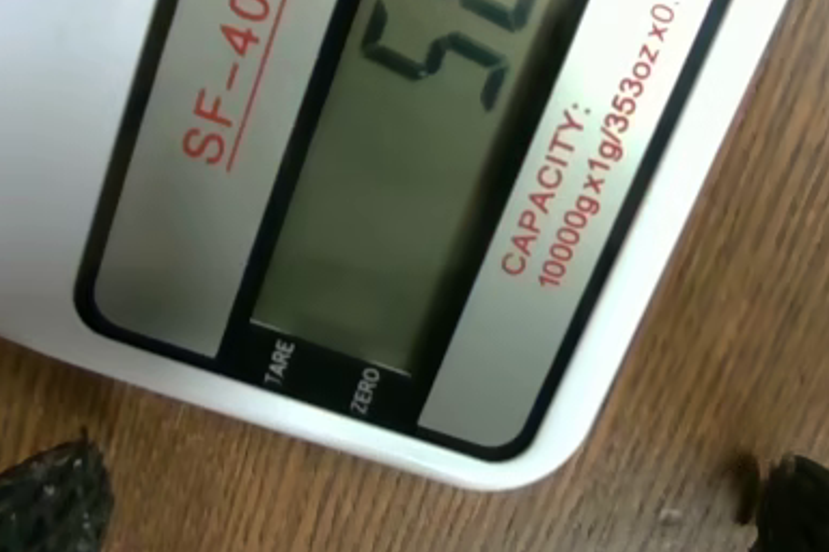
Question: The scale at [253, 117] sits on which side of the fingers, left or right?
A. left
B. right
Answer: A. left

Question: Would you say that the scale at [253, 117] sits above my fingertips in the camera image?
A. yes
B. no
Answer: A. yes

